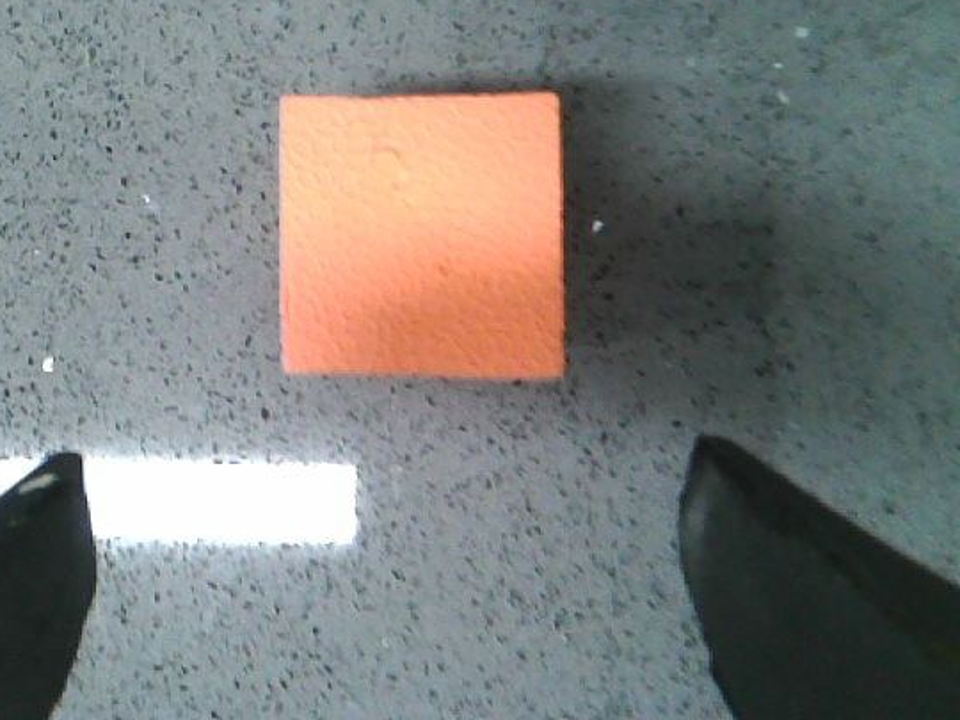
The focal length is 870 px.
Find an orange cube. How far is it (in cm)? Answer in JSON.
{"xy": [424, 244], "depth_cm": 18.7}
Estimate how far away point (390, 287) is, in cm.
18.7
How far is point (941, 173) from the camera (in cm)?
24.1
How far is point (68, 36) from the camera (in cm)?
25.3
